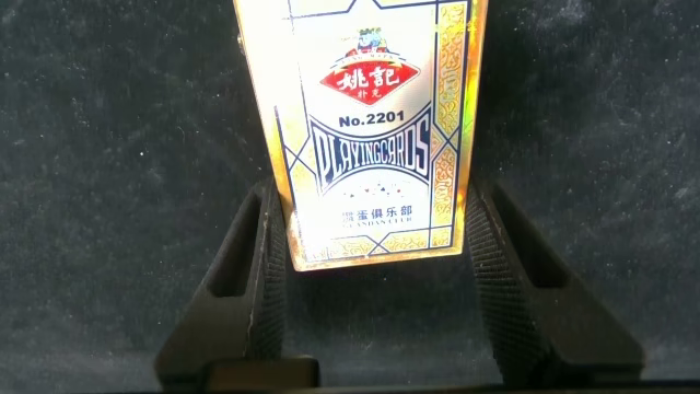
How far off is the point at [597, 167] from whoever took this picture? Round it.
5 inches

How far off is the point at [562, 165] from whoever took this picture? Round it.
5 inches

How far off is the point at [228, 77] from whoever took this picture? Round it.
4 inches

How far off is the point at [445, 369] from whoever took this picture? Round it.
7 inches

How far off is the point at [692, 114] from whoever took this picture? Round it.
5 inches

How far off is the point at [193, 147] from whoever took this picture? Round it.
4 inches

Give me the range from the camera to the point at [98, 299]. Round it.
6 inches

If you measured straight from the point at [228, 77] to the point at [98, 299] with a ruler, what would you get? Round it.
4 inches

